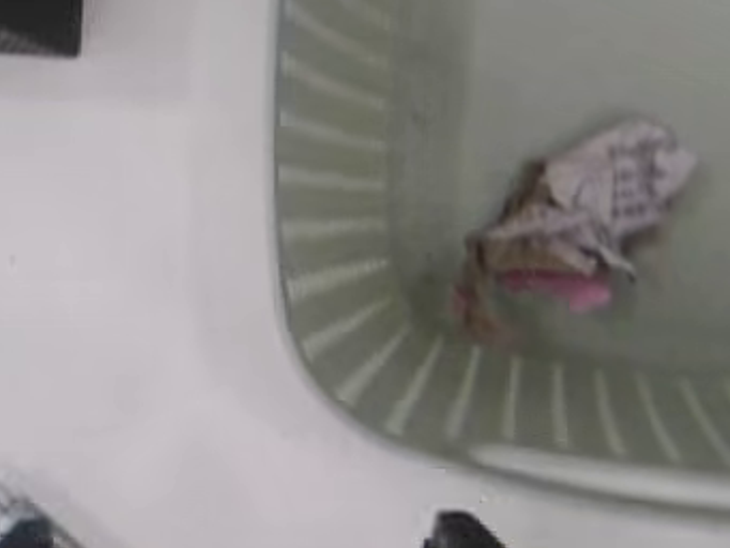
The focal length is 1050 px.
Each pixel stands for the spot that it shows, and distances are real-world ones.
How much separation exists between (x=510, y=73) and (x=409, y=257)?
0.053m

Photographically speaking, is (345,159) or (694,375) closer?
(345,159)

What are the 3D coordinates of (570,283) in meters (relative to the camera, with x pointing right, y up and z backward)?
(0.048, -0.002, -0.257)

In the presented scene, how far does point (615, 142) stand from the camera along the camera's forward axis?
268 mm

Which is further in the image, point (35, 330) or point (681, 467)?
point (35, 330)

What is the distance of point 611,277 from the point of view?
27.7 centimetres

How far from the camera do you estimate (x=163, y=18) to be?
293 millimetres

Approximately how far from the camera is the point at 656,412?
0.238m

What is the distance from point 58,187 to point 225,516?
0.107 metres

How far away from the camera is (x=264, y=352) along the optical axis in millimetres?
292

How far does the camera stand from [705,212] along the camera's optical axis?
0.901 ft

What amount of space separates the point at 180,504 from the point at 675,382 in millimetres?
137

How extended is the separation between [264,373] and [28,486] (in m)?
0.081

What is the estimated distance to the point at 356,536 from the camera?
0.291m

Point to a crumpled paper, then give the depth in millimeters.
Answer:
[581, 217], 264 millimeters

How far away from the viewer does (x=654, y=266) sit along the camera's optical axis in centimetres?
27.6

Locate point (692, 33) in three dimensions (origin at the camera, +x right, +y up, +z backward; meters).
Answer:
(0.079, 0.059, -0.274)

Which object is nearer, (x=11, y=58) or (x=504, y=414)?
(x=504, y=414)
